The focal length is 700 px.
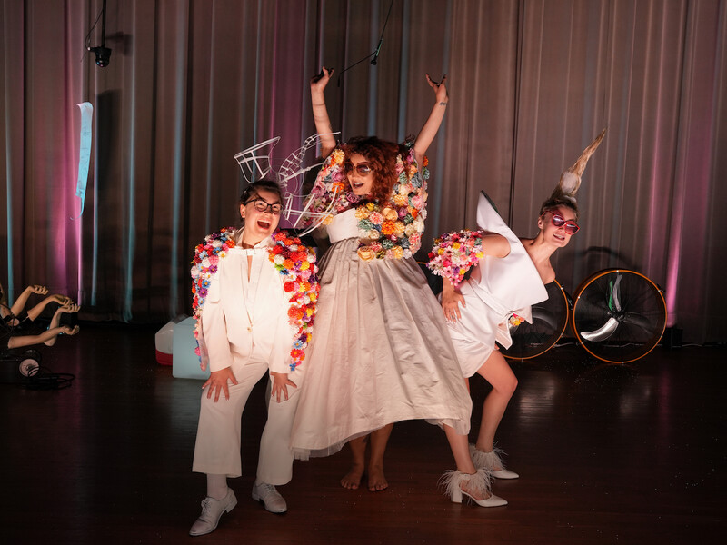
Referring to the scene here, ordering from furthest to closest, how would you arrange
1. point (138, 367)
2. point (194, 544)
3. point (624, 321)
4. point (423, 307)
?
1. point (624, 321)
2. point (138, 367)
3. point (423, 307)
4. point (194, 544)

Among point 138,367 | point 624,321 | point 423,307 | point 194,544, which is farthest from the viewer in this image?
point 624,321

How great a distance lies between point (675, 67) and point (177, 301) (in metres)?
5.07

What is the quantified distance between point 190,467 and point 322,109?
175 cm

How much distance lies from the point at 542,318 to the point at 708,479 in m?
2.68

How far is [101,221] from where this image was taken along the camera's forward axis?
6.48 m

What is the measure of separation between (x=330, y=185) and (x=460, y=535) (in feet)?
5.13

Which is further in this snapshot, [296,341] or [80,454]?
[80,454]

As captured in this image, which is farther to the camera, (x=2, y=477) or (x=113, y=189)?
(x=113, y=189)

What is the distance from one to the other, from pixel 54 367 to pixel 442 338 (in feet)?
10.5

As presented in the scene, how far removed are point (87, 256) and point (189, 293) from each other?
101 cm

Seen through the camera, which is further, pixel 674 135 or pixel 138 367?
pixel 674 135

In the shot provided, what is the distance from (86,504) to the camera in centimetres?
280

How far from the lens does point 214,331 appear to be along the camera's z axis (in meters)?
2.67

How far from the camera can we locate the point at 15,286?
6.50 metres

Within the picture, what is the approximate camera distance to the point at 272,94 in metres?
6.39

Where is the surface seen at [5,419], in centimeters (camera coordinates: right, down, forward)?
(-195, 80, 379)

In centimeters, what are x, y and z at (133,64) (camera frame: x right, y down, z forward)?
(-211, -190, 639)

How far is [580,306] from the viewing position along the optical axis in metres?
6.00

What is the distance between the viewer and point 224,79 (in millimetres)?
6387

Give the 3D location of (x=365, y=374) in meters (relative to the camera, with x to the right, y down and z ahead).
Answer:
(0.01, 0.41, 2.79)

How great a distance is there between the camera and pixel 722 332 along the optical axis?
6516mm

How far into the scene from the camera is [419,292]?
300 cm
